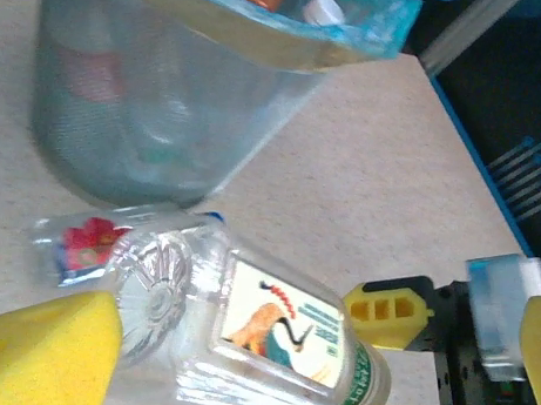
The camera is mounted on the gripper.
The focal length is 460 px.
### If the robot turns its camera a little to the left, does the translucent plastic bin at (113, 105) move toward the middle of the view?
yes

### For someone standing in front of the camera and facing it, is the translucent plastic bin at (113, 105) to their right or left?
right

